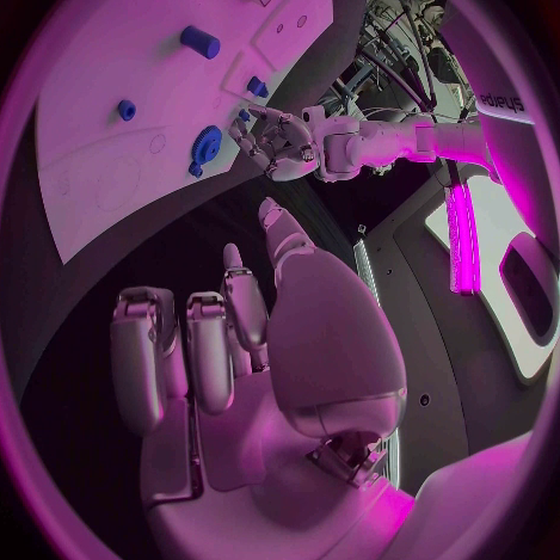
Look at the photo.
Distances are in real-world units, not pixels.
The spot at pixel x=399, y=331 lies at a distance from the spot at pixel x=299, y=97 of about 1.8 meters.
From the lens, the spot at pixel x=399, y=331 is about 1.4 meters away.
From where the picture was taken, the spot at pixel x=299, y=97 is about 0.4 meters away.
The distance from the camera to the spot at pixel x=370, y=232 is 2.5 meters.
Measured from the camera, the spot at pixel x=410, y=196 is 2.2 meters away.
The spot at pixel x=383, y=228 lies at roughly 2.3 meters from the camera.
